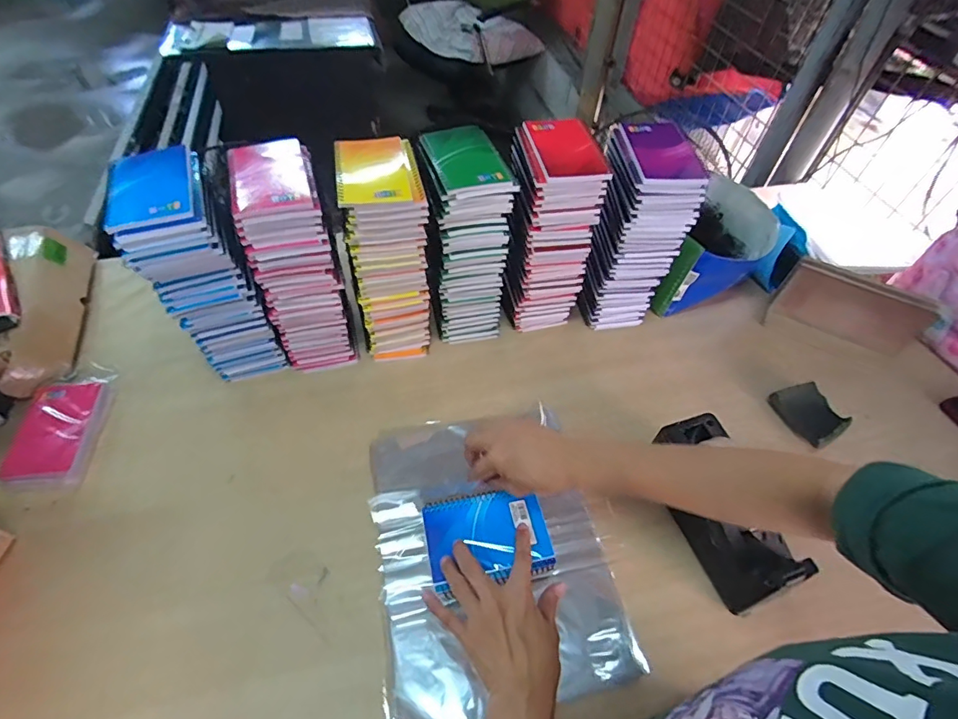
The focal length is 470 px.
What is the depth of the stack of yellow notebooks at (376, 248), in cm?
65.7
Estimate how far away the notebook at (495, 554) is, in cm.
52.4
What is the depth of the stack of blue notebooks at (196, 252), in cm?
62.2
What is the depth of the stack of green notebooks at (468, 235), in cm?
68.4
